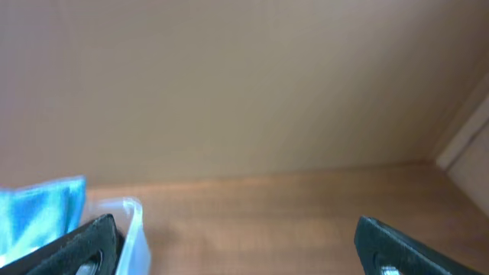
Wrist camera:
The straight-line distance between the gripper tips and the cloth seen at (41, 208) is 15.3 in.
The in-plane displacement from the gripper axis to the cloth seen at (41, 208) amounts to 11.3 in left and 6.6 in down.
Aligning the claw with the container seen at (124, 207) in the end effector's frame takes 7.6 in left and 7.9 in down.
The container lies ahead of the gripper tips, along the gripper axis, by 9.6 in.
